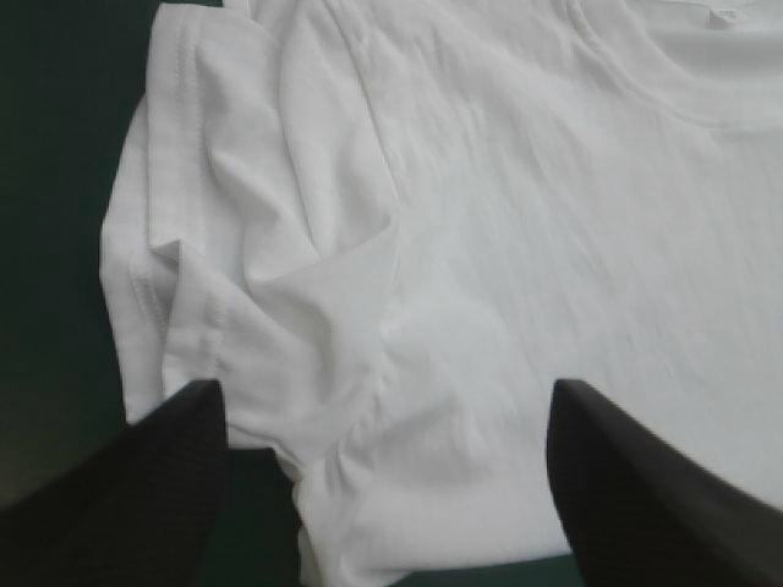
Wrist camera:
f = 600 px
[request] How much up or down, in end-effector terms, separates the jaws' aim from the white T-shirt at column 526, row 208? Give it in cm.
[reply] 0.4 cm up
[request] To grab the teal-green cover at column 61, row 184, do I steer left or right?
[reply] left
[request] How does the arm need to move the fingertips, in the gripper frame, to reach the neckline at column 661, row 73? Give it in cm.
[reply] 12.4 cm right, then 5.4 cm up, then 18.7 cm forward
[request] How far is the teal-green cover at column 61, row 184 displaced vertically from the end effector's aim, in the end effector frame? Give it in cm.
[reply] 1.9 cm up
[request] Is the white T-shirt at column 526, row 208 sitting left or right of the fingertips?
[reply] right
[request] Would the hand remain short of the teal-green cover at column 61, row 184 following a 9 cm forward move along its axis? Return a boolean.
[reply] true
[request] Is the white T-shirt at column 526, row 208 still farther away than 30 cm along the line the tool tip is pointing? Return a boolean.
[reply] false
